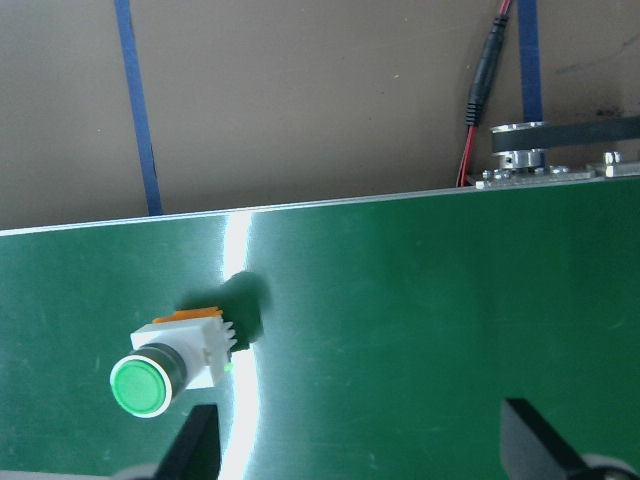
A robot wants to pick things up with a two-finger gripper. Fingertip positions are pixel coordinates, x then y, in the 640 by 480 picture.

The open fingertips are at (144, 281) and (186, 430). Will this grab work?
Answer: Yes

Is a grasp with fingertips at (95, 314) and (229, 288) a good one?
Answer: No

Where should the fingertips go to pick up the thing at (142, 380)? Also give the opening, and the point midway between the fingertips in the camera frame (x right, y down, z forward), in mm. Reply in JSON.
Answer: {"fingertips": [[160, 419], [202, 283]], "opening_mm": 79, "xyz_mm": [-72, 57, 231]}

